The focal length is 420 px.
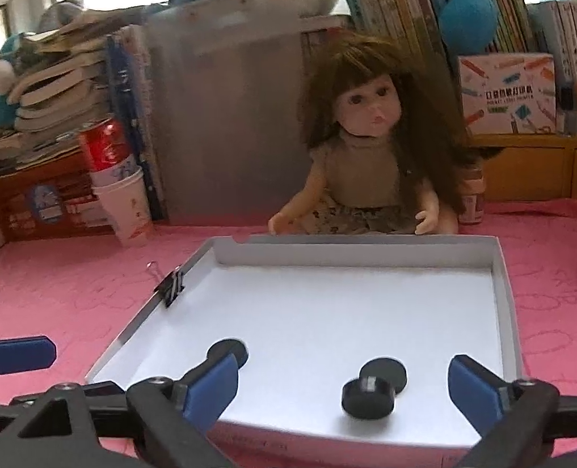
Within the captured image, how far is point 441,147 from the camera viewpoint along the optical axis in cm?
41.1

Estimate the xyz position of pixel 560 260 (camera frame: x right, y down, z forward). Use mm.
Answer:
(270, 24, 359)

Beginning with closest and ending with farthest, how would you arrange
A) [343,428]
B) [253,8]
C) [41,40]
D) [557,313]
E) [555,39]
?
1. [343,428]
2. [557,313]
3. [555,39]
4. [253,8]
5. [41,40]

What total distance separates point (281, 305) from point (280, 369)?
83 millimetres

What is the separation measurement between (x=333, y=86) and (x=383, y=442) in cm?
31.6

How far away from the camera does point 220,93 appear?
545 millimetres

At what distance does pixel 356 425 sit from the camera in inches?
9.89

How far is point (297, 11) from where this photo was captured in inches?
18.80

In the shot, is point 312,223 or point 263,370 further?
point 312,223

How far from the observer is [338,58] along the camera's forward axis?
0.379 m

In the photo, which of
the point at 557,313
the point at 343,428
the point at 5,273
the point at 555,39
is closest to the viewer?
the point at 343,428

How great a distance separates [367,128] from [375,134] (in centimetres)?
1.1

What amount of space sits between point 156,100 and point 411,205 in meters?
0.383

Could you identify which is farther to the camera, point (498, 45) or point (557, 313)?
point (498, 45)

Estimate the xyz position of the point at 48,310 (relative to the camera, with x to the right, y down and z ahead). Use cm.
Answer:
(-30.6, 9.0, 46.7)

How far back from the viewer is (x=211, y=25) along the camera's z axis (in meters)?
0.513

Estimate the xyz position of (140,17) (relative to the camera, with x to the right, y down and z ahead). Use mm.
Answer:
(-228, -320, 544)

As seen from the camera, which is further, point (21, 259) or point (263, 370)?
point (21, 259)

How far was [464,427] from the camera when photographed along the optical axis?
0.228m

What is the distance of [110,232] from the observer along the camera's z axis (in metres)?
0.652

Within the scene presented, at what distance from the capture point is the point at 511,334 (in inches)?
10.05

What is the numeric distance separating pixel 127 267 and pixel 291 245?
9.28 inches

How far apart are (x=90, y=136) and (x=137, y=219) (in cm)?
13.7
